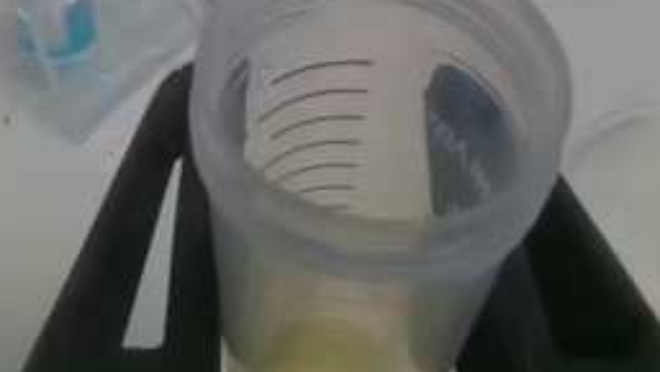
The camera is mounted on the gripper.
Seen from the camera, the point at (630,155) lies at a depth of 35.1 cm.
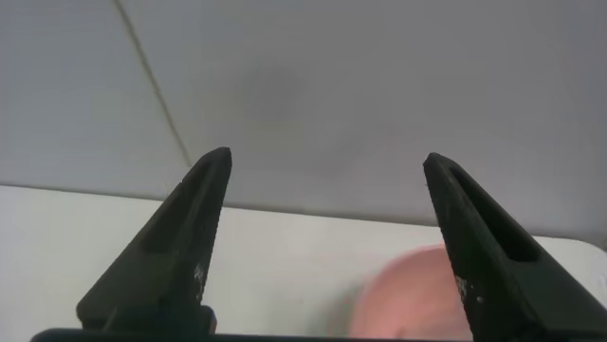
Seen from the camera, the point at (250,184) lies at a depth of 28.7 cm.
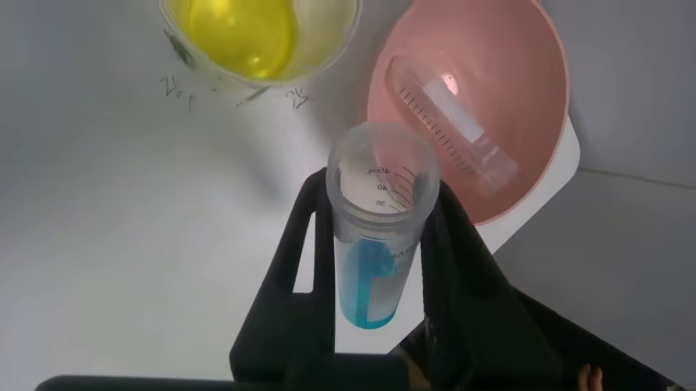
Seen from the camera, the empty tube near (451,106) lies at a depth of 25.0 cm.
